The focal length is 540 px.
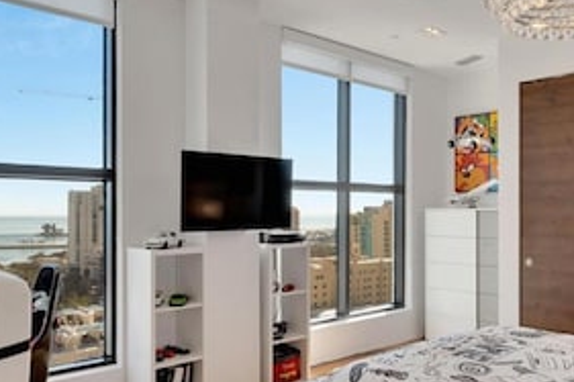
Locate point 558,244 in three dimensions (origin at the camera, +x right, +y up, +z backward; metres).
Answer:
(2.03, -0.39, -3.90)

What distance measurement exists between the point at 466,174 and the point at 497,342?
119 inches

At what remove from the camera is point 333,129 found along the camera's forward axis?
516 cm

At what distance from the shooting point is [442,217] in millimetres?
5359

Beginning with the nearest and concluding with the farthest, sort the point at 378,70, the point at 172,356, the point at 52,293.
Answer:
1. the point at 52,293
2. the point at 172,356
3. the point at 378,70

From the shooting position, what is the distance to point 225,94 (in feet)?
12.7

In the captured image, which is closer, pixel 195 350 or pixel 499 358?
pixel 499 358

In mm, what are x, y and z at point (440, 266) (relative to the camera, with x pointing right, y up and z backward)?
(1572, -762, -5389)

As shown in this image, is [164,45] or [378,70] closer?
[164,45]

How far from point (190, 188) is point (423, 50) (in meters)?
2.70

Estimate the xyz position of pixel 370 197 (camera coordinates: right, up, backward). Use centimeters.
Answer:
(87, -6, -545)

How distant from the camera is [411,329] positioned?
5.63 metres

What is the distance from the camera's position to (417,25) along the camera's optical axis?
4.34 meters

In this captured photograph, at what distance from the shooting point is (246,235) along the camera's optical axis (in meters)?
4.02

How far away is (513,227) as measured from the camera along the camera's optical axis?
164 inches

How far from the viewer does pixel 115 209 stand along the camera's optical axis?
3.73 m

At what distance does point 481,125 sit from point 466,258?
4.78 ft

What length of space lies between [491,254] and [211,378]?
284 centimetres

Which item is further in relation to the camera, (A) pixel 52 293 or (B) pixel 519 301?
(B) pixel 519 301

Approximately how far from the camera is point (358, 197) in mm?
5351

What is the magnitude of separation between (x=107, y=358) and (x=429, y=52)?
12.5 ft

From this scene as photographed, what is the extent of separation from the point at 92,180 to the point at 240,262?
116 cm

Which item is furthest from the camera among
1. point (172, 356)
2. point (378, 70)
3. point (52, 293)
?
point (378, 70)
